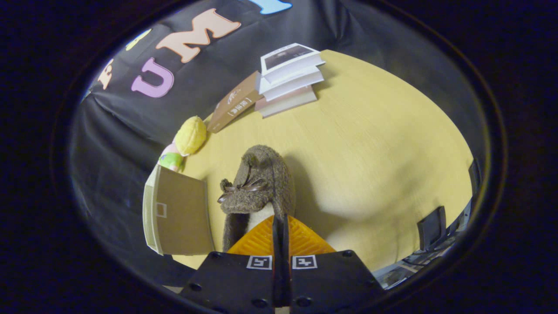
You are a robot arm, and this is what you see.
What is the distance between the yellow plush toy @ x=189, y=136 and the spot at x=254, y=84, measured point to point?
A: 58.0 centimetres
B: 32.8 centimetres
B
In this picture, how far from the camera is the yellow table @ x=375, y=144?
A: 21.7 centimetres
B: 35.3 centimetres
A
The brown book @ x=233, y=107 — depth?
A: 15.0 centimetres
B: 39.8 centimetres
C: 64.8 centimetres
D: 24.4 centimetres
B
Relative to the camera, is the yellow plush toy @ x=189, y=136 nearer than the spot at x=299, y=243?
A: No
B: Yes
A
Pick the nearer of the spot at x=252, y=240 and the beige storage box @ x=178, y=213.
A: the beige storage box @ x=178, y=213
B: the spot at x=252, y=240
B
